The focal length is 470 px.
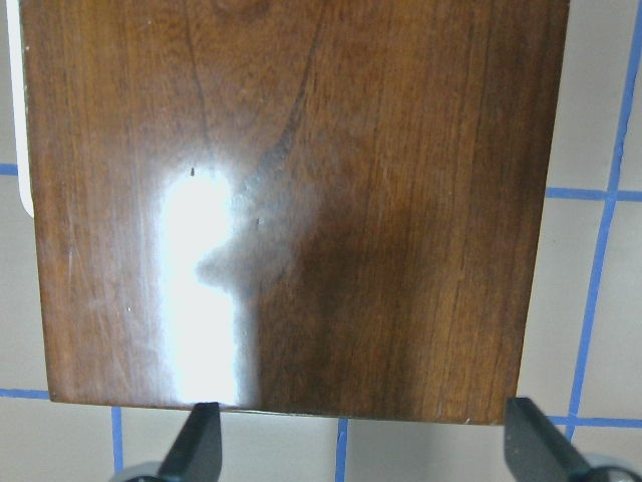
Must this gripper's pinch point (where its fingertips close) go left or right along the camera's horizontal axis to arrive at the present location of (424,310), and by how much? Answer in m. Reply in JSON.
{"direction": "right", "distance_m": 0.041}

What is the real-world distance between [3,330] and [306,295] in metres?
0.401

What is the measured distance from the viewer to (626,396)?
48.8 cm

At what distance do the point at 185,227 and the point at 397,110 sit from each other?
12.1 cm

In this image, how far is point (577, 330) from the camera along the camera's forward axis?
1.551ft

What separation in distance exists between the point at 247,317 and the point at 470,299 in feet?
0.388

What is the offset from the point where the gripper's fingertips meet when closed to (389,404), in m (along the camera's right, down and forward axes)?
(0.024, 0.031, 0.096)

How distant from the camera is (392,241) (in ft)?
0.779

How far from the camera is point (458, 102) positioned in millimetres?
223

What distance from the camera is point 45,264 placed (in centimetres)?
24.1

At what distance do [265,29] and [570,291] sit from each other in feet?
1.303

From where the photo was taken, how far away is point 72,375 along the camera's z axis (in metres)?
0.255

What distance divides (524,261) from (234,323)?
154mm

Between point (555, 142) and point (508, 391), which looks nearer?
point (508, 391)

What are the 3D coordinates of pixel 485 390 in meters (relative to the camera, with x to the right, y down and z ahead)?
(0.088, 0.080, 0.254)

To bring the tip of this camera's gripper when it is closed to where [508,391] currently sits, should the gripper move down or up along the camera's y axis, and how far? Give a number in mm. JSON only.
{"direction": "down", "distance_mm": 24}

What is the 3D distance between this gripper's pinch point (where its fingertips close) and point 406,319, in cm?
9.3

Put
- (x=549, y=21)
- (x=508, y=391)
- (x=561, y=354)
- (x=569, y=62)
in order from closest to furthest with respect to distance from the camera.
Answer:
(x=549, y=21) < (x=508, y=391) < (x=569, y=62) < (x=561, y=354)

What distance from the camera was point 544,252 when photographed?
456mm

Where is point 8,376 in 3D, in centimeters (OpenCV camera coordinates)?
(-33.2, 14.0, 48.8)

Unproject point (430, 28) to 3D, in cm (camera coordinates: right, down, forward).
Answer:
(5.0, -10.0, 21.6)

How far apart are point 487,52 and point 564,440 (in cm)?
17.2

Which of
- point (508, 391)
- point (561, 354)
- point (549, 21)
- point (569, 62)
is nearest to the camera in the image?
point (549, 21)

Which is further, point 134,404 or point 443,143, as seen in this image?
point 134,404

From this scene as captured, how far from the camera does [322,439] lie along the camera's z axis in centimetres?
49.4

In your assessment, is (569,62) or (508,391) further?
(569,62)

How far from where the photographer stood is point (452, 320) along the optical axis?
0.246m
